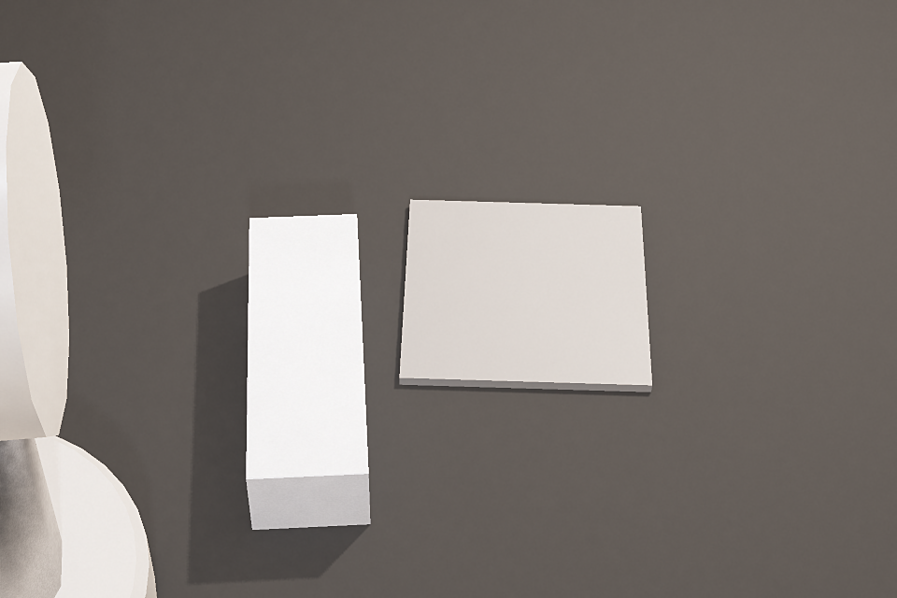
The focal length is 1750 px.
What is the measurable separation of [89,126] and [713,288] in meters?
0.299

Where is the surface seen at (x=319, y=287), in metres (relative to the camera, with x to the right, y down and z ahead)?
(-0.052, -0.005, 0.709)

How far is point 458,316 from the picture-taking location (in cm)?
73.8

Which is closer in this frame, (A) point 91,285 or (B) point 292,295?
(B) point 292,295

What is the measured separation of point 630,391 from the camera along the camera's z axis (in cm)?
71.7

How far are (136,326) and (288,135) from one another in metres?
0.131

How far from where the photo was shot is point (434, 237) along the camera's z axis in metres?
0.768

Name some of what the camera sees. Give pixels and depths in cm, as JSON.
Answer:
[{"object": "tile", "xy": [525, 297], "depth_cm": 74.6}]

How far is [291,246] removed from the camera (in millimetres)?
724

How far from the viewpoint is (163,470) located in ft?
2.257

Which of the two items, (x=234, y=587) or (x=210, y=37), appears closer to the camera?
(x=234, y=587)

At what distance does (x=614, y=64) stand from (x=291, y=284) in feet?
0.760

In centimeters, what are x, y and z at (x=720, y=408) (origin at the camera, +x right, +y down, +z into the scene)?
(11.1, 4.5, 71.2)

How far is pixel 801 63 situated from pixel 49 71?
0.365 metres

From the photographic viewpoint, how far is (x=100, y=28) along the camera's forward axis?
0.868m

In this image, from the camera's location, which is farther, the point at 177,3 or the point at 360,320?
the point at 177,3

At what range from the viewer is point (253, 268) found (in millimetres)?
715

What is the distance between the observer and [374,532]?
0.670 m
